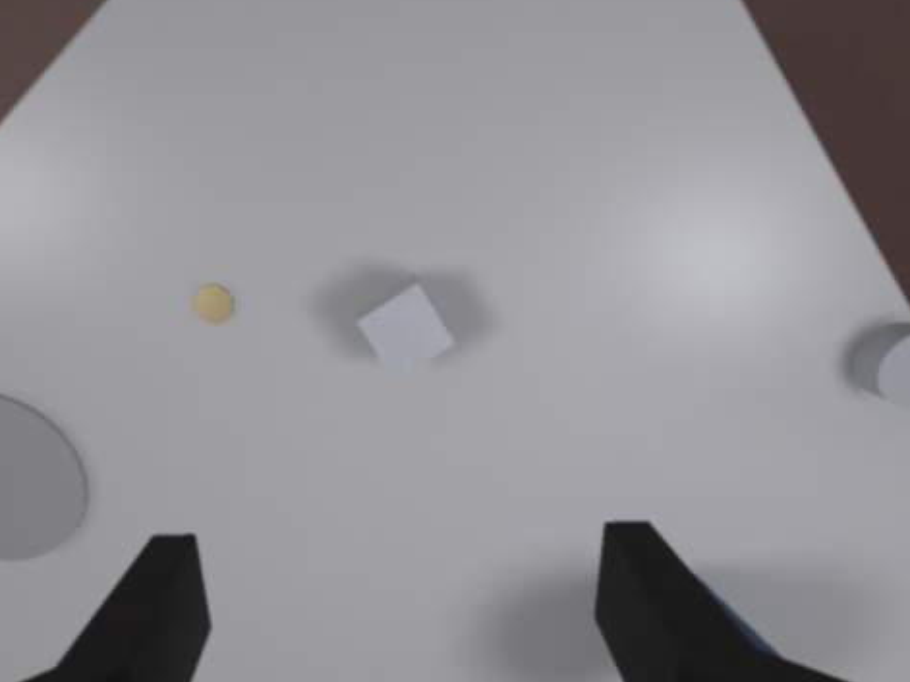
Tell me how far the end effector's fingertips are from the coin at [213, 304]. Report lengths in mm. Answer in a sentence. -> It measures 221 mm.
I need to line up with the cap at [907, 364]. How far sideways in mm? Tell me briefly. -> Just about 233 mm right.
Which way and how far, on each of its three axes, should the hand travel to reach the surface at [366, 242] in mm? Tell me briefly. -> Looks like 12 mm left, 32 mm up and 206 mm forward.
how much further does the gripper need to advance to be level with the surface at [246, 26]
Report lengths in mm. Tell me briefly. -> 208 mm ahead.
